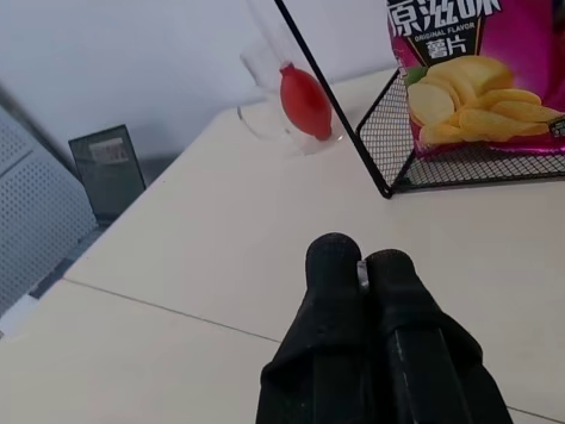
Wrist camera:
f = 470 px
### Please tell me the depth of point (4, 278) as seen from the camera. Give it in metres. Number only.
1.346

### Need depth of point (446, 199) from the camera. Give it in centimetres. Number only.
33.9

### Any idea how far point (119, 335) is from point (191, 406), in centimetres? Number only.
15.8

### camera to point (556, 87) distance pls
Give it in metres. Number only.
0.274

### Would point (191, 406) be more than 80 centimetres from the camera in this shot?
Nope

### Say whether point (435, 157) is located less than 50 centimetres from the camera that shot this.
Yep

